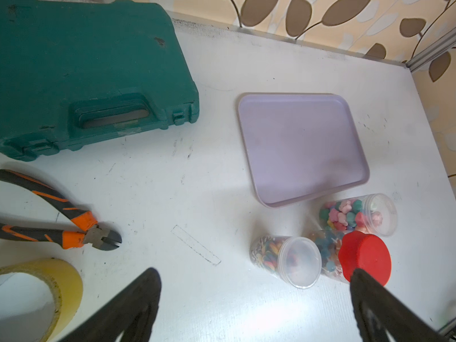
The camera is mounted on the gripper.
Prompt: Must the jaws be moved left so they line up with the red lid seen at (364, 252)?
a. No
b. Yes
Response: a

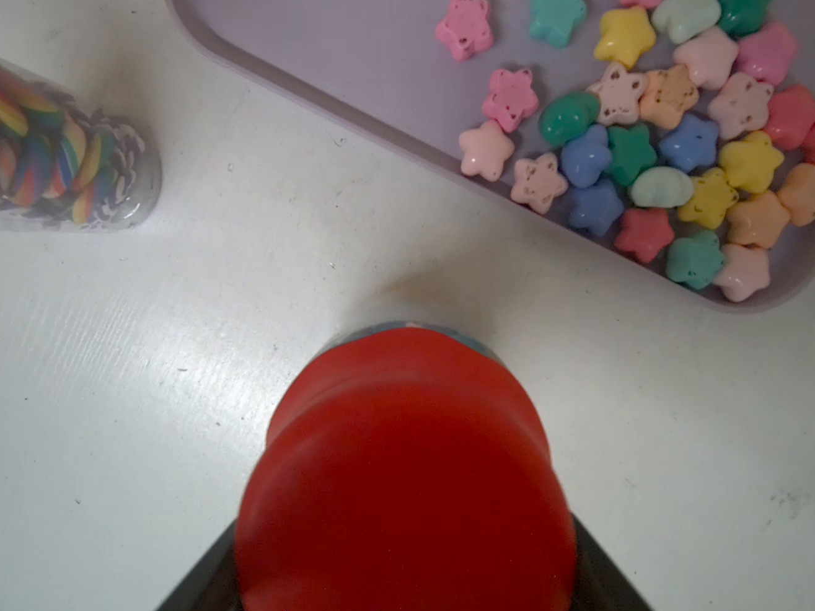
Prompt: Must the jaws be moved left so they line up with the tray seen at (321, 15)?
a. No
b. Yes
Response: b

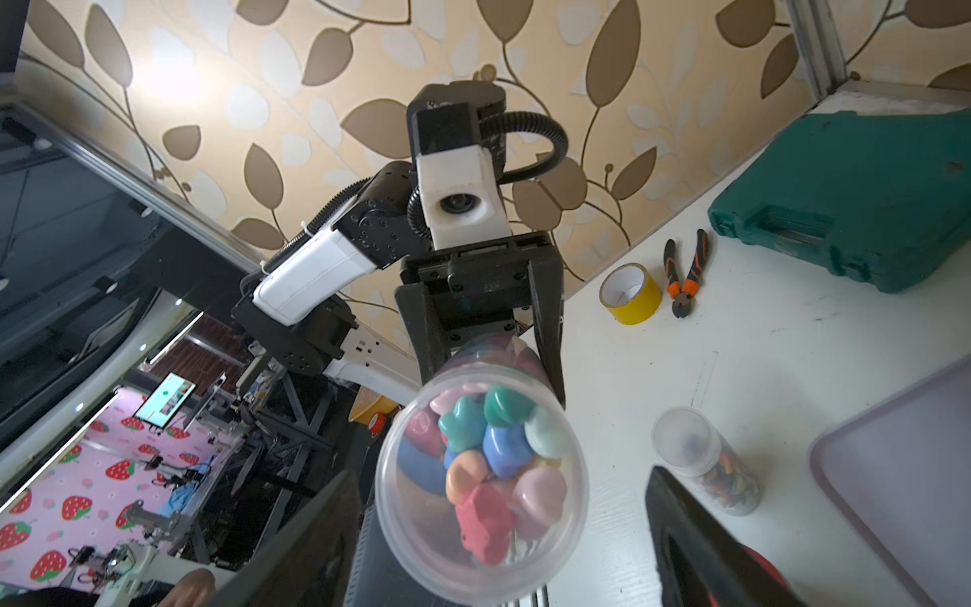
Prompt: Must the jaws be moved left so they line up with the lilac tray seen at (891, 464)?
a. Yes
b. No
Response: b

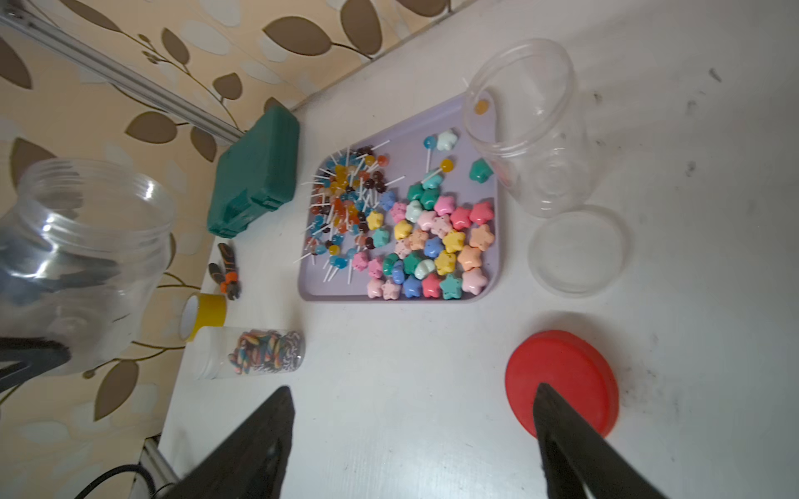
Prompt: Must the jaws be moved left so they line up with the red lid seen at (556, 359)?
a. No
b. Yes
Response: a

